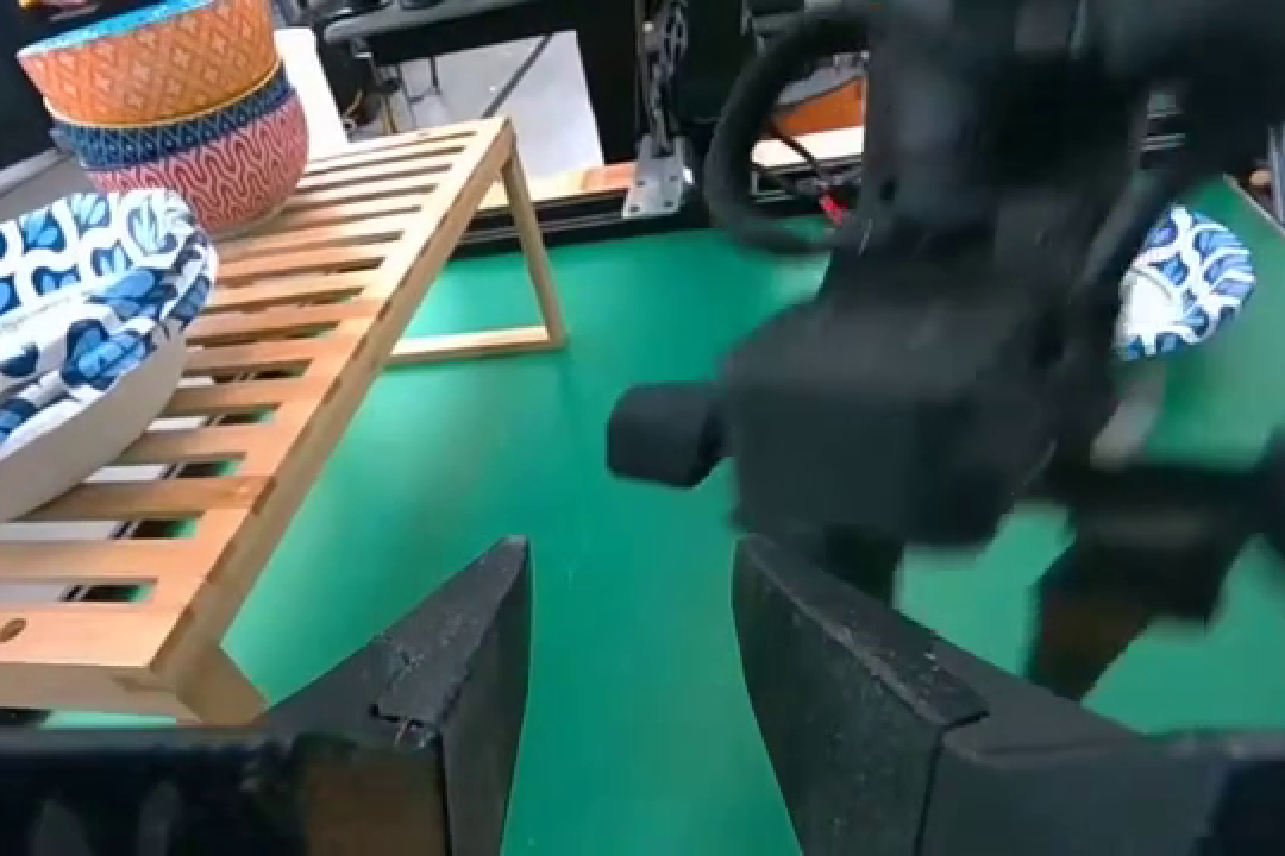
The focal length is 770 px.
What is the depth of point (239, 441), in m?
0.27
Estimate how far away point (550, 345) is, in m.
0.60
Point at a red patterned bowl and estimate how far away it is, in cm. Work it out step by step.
Pixel: (236, 174)
Edge pixels: (198, 149), (228, 232)
Apparent size = √((228 − 198)² + (232 − 149)²) = 88 px
Actual size ≈ 4.6 cm
Depth = focal length × actual size / apparent size = 770 × 4.6 / 88 = 40.2 cm
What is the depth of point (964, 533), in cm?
12.1
